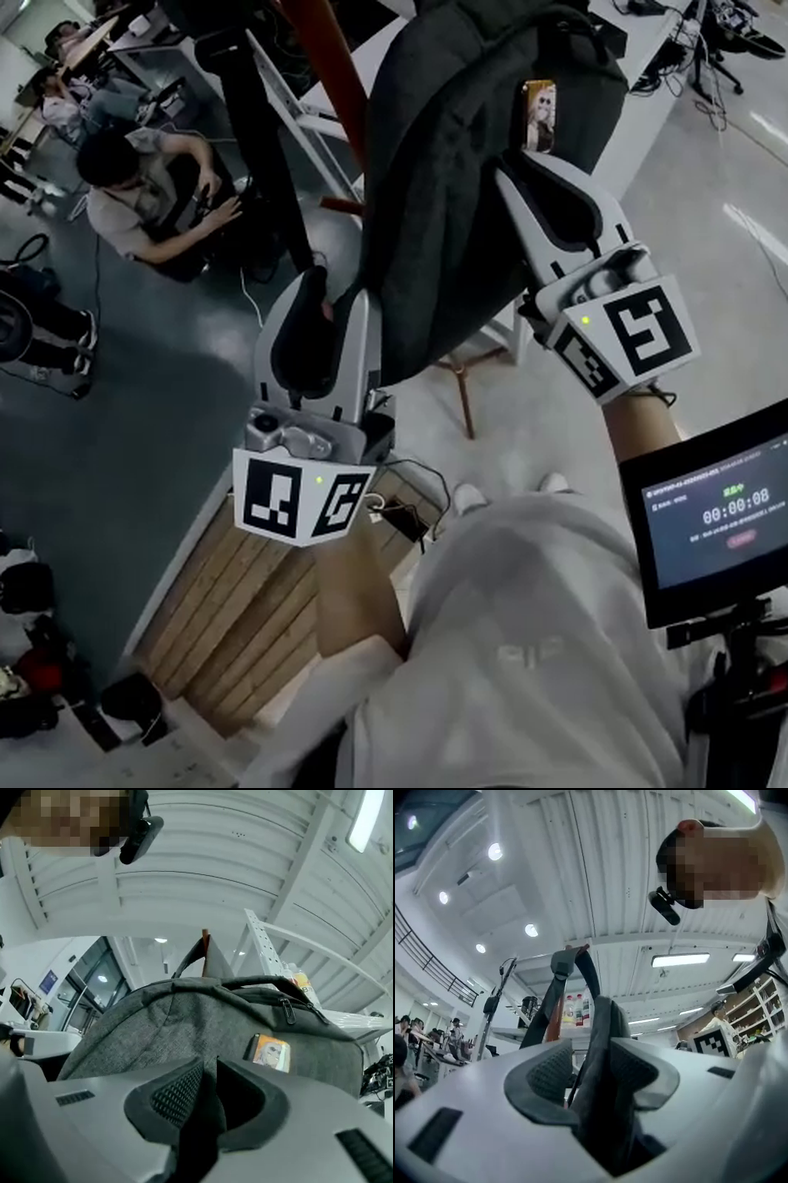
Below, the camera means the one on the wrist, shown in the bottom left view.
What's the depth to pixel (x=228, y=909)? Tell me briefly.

Seen from the camera, pixel (x=228, y=909) lies at a depth of 1.32 m.

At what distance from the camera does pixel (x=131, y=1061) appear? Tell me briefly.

Pixel (x=131, y=1061) sits 0.11 m from the camera.

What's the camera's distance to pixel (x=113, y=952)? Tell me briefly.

The distance between the lens and pixel (x=113, y=952) is 3.93 m.

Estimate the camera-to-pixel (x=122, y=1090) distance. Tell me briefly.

Measured from the camera, pixel (x=122, y=1090) is 0.05 m away.

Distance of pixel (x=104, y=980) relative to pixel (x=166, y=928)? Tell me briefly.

The vector from pixel (x=166, y=928) to pixel (x=104, y=980) has a length of 4.08 m.

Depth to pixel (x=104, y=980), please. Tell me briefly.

Seen from the camera, pixel (x=104, y=980) lies at a depth of 4.09 m.

